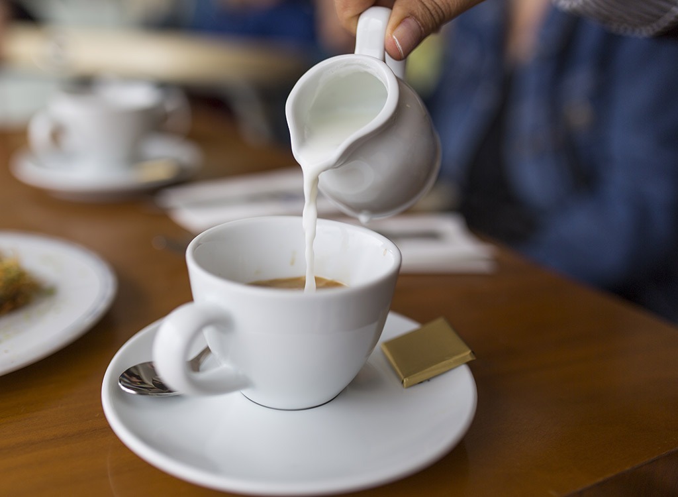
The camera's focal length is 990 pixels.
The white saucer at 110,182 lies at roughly 25.1 inches from the camera.
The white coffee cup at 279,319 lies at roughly 14.9 inches from the camera.
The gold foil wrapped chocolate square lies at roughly 16.7 inches from the camera.
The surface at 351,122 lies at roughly 17.7 inches from the camera.
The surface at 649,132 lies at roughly 30.9 inches from the camera.
